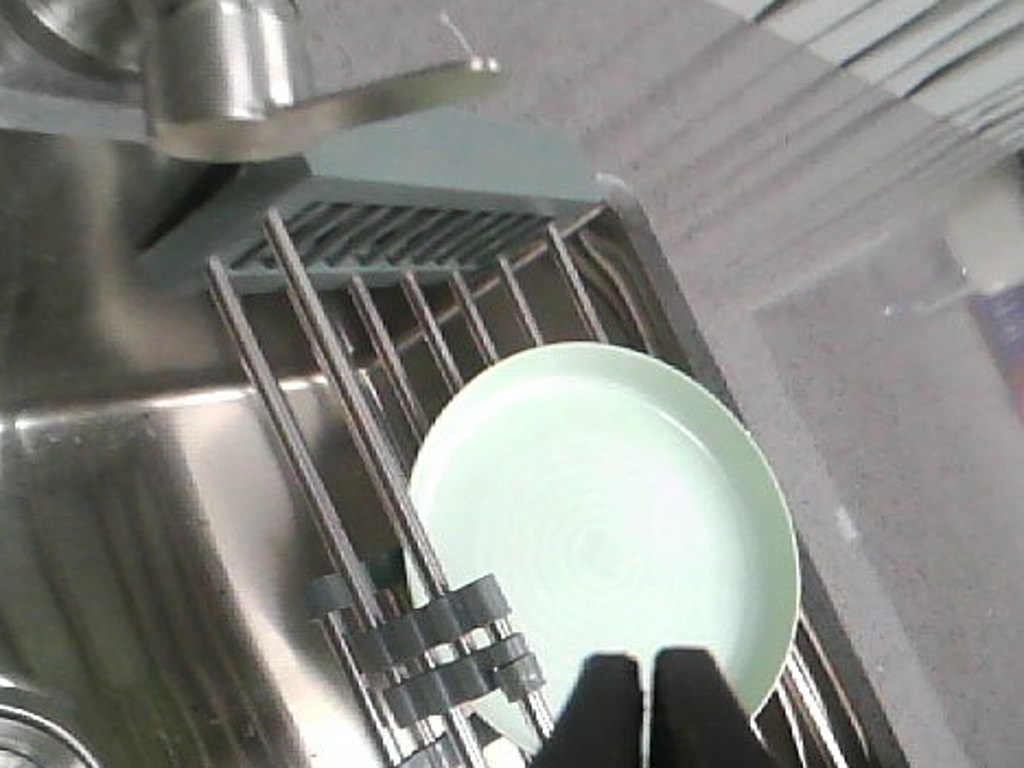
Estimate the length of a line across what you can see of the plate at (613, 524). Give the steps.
Actual span ≈ 18.4 cm
Edges: (489, 370), (759, 706)
Apparent span = √((759 − 489)² + (706 − 370)²) = 431 px
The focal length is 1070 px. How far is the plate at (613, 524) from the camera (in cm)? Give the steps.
Depth = focal length × actual span / apparent span = 1070 × 18.4 / 431 = 45.7 cm
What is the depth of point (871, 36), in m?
1.04
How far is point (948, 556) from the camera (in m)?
0.72
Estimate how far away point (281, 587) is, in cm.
52.1
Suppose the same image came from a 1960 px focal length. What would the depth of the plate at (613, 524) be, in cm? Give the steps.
Depth = focal length × actual span / apparent span = 1960 × 18.4 / 431 = 83.7 cm
